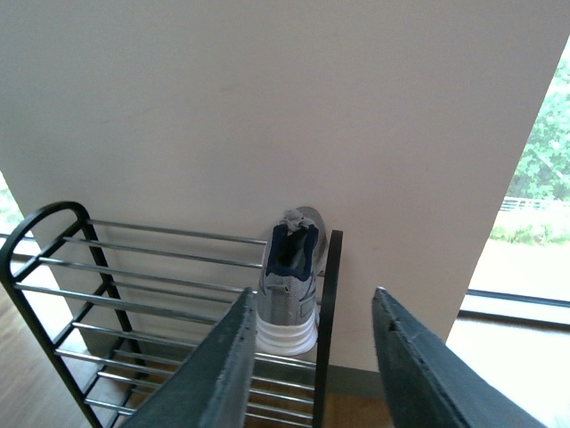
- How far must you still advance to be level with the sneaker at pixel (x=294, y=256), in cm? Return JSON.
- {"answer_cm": 30.0}
